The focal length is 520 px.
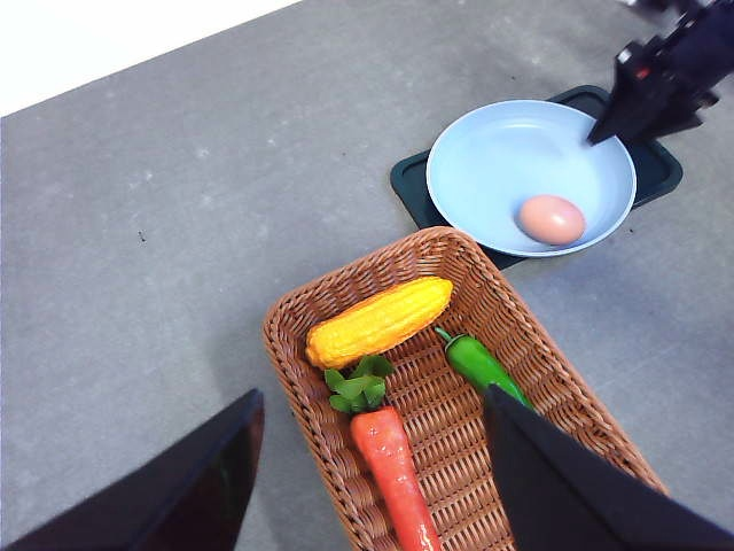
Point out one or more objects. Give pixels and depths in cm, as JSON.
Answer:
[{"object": "egg", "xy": [551, 219], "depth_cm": 48.5}, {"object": "light blue plate", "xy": [493, 161], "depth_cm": 57.7}, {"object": "brown wicker basket", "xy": [283, 346], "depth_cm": 42.5}, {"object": "flat black tray", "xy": [660, 172], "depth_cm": 55.4}, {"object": "green pepper", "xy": [482, 365], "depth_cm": 41.9}, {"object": "yellow corn cob", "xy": [379, 323], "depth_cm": 43.0}]

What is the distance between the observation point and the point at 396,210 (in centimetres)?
56.4

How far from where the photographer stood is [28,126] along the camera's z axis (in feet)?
2.240

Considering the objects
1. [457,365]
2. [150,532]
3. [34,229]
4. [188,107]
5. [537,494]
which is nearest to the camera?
[150,532]

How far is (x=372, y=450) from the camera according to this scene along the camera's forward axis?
39.0cm

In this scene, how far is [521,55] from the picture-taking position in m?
0.670

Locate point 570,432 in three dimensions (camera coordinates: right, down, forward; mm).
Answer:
(142, 119, 395)

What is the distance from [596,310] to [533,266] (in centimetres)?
7.0

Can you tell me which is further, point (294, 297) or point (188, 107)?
point (188, 107)

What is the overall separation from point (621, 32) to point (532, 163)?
0.262m

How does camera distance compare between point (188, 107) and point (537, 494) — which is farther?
point (188, 107)

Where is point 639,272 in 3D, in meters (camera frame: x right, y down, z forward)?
(0.247, -0.002, 0.502)

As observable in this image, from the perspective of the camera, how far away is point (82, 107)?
69.3 cm

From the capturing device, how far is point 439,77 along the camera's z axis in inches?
26.09

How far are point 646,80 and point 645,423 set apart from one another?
29.9 cm

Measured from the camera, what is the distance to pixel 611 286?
19.58 inches

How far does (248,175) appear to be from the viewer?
0.608 meters

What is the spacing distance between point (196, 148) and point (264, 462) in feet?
1.277
